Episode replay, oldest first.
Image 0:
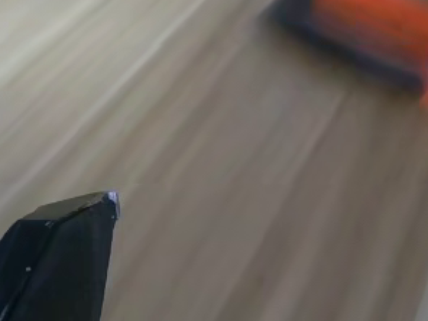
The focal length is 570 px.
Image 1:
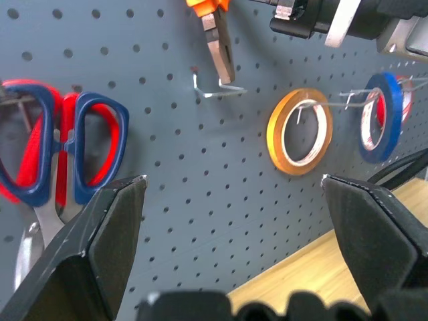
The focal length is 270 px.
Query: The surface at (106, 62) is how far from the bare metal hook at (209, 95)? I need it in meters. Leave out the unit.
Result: 0.091
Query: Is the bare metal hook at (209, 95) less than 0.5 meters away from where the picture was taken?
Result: Yes.
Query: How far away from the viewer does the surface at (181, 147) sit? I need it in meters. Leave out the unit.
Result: 0.249
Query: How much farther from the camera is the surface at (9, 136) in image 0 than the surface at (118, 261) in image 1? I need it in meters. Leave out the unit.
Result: 0.145
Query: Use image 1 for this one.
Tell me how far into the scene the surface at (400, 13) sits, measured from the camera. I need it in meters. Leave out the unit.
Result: 0.143
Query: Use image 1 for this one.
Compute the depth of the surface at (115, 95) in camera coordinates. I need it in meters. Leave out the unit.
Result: 0.205
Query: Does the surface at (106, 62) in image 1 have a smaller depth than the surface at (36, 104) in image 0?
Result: Yes.
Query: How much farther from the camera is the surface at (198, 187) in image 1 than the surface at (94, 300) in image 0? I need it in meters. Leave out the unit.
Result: 0.182
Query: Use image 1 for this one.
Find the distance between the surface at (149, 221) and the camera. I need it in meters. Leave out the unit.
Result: 0.254
